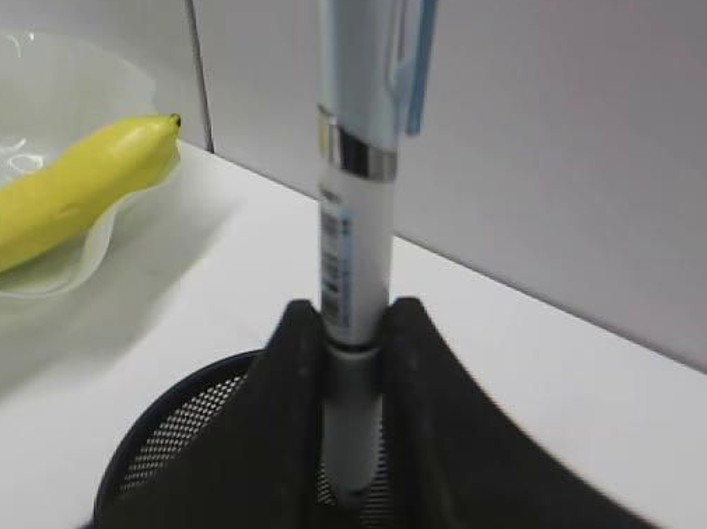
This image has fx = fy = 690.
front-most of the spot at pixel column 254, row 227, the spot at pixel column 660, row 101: The spot at pixel column 660, row 101.
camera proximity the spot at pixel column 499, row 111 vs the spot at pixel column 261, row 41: The spot at pixel column 499, row 111.
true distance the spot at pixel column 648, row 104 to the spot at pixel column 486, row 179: 8.3cm.
